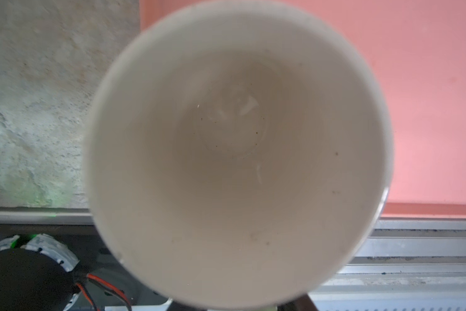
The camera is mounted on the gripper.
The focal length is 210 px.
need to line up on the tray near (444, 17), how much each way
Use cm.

Shift it 14.5 cm to the right and 9.9 cm up.

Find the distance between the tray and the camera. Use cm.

Close to 14.9 cm.

